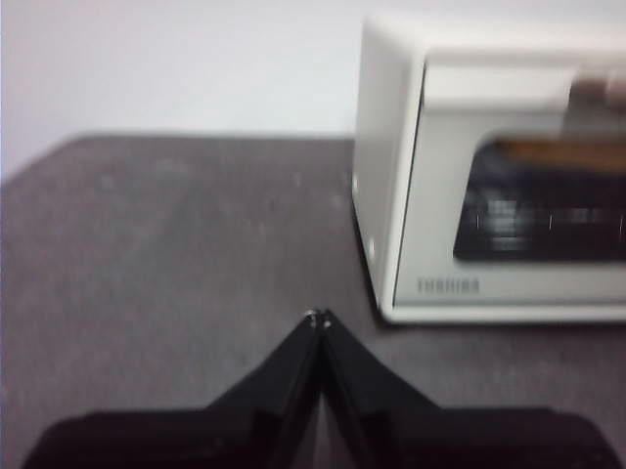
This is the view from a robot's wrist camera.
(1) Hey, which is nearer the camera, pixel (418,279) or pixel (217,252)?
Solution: Pixel (418,279).
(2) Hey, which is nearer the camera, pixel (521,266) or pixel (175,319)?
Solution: Pixel (521,266).
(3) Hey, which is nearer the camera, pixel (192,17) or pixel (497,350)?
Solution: Pixel (497,350).
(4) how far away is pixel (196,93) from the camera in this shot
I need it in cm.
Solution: 69.8 cm.
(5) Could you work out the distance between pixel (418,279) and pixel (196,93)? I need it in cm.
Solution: 54.6 cm.
